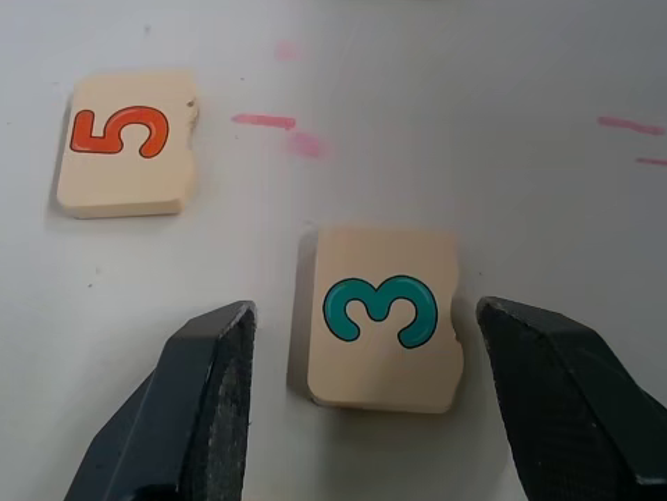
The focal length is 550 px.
<question>which direction does the small tile have to move sideways to be centered in the pic?</question>
<answer>Right.</answer>
<question>relative to the pale-wood puzzle board at x=384, y=348, is the small tile down or up in the photo</question>
<answer>Up.</answer>
<question>The small tile doesn't move. Which way, right or left, does the pale-wood puzzle board at x=384, y=348 need to travel in the image to reach it?</question>
<answer>Left.</answer>
<question>Is a gripper opening of 0.044 m wide enough to fit around the pale-wood puzzle board at x=384, y=348?</question>
<answer>Yes.</answer>
<question>Is the small tile over 0.01 m across?</question>
<answer>Yes.</answer>
